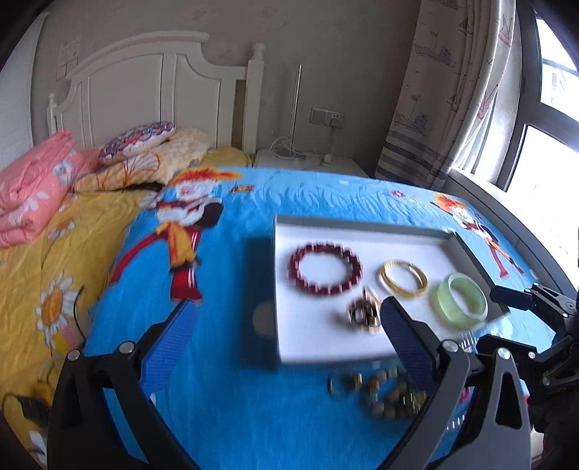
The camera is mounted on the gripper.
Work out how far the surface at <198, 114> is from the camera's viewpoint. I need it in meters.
Maybe 0.912 m.
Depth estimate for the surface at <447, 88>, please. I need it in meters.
It's 0.558 m away.
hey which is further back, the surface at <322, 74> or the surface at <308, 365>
I think the surface at <322, 74>.
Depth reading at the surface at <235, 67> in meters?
Depth: 0.791 m.
